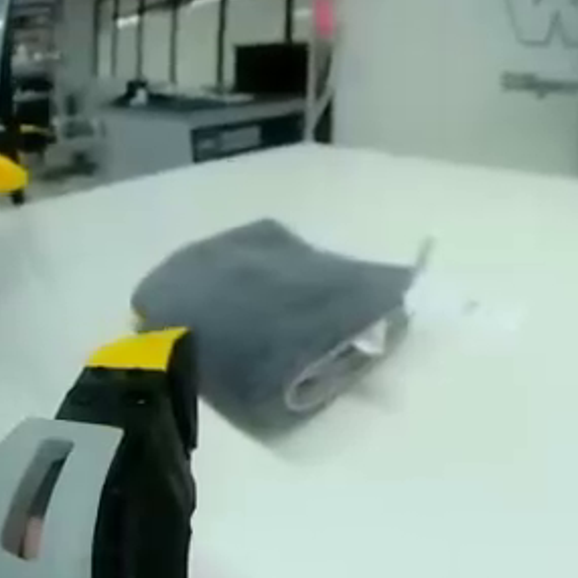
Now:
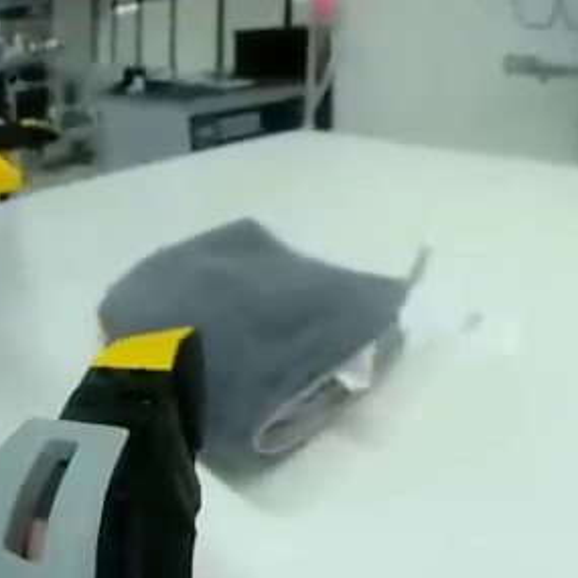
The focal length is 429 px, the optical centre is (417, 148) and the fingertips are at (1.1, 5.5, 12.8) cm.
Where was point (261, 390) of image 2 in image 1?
[293, 350]
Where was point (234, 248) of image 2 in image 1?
[257, 243]
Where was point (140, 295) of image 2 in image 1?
[176, 282]
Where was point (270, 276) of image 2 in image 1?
[292, 266]
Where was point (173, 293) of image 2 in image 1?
[209, 279]
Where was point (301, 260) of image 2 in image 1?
[317, 253]
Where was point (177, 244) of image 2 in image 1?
[206, 239]
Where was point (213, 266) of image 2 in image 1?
[241, 257]
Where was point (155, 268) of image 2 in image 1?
[189, 259]
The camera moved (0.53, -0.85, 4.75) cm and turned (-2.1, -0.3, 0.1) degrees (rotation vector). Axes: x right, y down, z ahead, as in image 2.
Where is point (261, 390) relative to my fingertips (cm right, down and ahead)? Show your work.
In image 1: (293, 350)
Lens distortion: too large to triangulate
Depth by eye ≈ 17.0 cm
Right of the camera ≈ -7.4 cm
Down from the camera ≈ 11.4 cm
From the fingertips = (right, down, depth) - fingertips = (-7.4, 11.4, 17.0) - (1.1, 5.5, 12.8) = (-8.5, 5.9, 4.2) cm
Between the fingers? no
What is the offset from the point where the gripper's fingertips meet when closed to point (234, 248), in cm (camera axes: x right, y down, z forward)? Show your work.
In image 1: (257, 243)
Lens distortion: too large to triangulate
Depth by eye ≈ 30.3 cm
Right of the camera ≈ -14.2 cm
Down from the camera ≈ 7.7 cm
From the fingertips = (right, down, depth) - fingertips = (-14.2, 7.7, 30.3) - (1.1, 5.5, 12.8) = (-15.3, 2.2, 17.5) cm
Between the fingers? no
